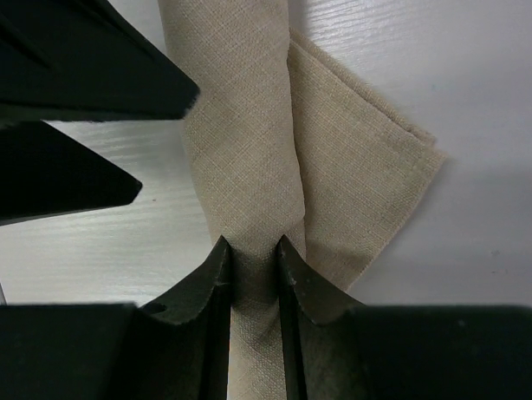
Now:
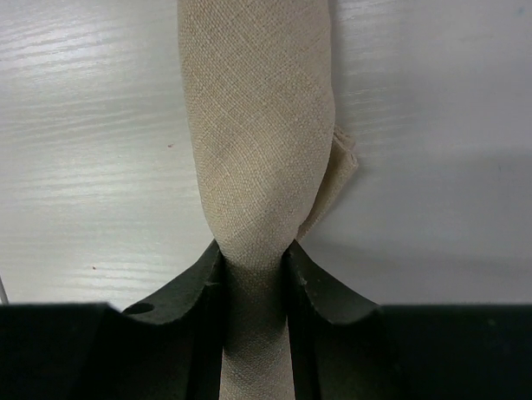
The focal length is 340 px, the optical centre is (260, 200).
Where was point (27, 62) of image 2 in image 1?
hidden
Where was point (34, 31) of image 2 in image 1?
hidden
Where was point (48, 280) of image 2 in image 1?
hidden
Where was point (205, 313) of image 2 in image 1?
on the gripper
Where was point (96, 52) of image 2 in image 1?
hidden
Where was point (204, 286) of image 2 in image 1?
on the gripper
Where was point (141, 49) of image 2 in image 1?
hidden
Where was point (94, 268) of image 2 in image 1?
hidden
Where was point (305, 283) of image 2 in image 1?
on the gripper
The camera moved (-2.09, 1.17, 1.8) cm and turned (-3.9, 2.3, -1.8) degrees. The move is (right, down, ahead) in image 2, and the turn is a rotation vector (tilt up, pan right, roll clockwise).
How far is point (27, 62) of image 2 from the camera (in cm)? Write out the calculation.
In image 1: hidden, so can't triangulate
Estimated depth ≈ 17.5 cm
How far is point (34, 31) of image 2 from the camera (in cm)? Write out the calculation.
In image 1: hidden, so can't triangulate
Estimated depth ≈ 16.8 cm
